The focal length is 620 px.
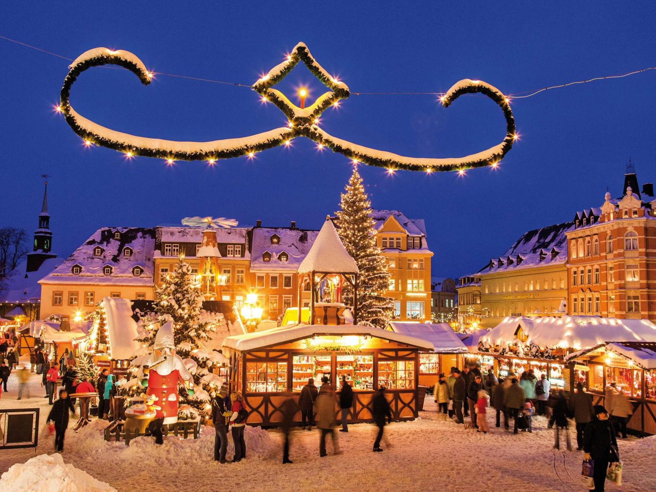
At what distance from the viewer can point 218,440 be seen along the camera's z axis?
1182 cm

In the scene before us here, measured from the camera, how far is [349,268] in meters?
18.3

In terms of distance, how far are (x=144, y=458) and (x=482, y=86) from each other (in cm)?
991

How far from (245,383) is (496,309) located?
53691 millimetres

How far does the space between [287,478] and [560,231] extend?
5317 cm

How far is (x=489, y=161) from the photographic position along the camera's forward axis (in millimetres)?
4919

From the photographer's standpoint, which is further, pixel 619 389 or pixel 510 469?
pixel 619 389

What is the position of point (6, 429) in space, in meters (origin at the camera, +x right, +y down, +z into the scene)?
(-5.94, 3.39, 11.37)

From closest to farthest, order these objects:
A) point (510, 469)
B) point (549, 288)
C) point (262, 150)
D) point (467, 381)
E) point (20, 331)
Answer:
point (262, 150)
point (510, 469)
point (467, 381)
point (20, 331)
point (549, 288)

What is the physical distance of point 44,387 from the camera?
84.6 feet

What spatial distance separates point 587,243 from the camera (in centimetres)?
5001

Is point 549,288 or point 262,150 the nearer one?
point 262,150

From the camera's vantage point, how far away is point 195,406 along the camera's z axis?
51.3 ft

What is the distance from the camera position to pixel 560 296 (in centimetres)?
5485

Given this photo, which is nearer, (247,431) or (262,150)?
(262,150)

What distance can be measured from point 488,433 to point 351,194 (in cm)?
1811

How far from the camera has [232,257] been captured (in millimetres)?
52909

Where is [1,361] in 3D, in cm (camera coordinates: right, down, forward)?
(-1257, 444, 2368)

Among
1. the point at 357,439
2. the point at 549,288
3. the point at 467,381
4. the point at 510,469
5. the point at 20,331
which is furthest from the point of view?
the point at 549,288

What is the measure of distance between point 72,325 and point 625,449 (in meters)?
30.4

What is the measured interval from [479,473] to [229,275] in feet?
141

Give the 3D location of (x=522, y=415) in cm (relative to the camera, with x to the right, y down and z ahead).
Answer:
(508, 443, 1613)

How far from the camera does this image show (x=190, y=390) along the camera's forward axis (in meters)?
15.1
